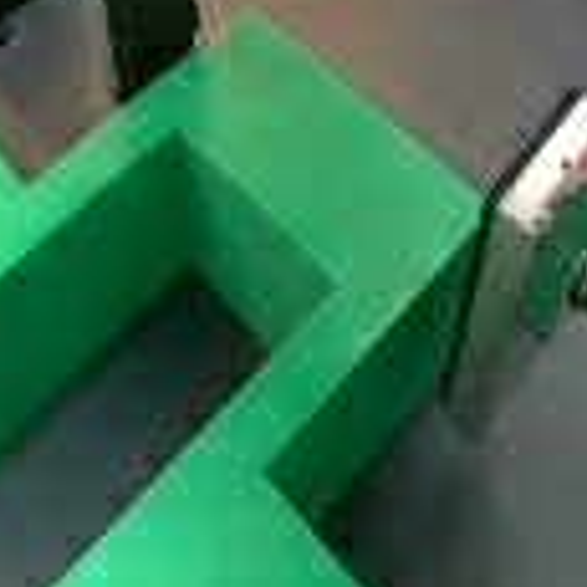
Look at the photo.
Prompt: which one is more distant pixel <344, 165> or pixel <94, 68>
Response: pixel <94, 68>

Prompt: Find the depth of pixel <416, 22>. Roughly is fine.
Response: about 21 centimetres

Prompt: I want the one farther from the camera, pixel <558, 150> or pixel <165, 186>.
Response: pixel <165, 186>

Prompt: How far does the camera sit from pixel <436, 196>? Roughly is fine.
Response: about 14 centimetres

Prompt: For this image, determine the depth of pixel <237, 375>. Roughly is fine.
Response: about 16 centimetres

